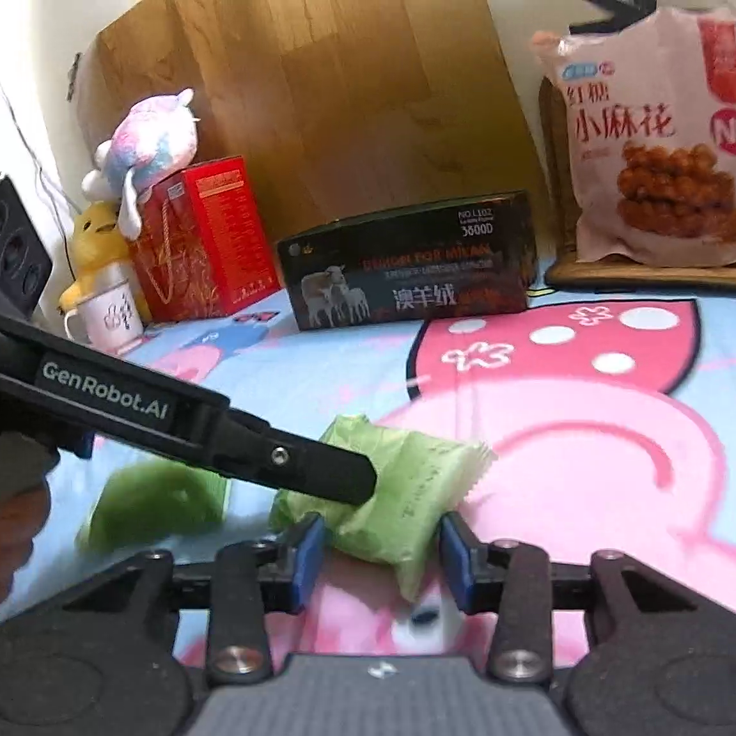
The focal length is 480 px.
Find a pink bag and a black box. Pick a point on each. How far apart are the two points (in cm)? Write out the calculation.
Pink bag: pixel (672, 177), depth ~ 29.3 cm
Black box: pixel (455, 258), depth ~ 32.3 cm
Difference across the image ~ 19.5 cm
Depth difference = 32.3 - 29.3 = 3.0 cm
Distance = sqrt(difference across the image**2 + depth difference**2) = sqrt(19.5**2 + 3.0**2) = 19.7 cm
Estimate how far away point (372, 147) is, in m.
0.486
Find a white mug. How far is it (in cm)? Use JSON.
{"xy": [110, 318], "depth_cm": 56.7}
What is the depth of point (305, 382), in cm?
30.8
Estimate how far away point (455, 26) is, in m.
0.361
